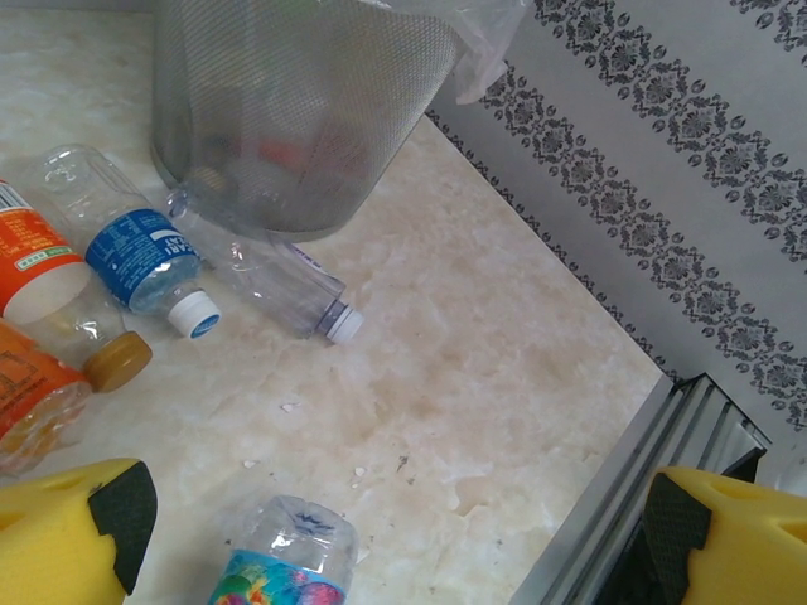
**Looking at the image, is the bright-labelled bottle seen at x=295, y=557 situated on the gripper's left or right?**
Left.

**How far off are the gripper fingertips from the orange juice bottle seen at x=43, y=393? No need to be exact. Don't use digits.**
Twenty-four centimetres.

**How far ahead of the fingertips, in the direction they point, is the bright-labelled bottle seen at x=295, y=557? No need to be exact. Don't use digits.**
Ten centimetres.

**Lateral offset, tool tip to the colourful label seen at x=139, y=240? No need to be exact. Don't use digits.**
Left seventeen centimetres.

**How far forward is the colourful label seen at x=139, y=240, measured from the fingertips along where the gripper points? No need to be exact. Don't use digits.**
Twenty-four centimetres.

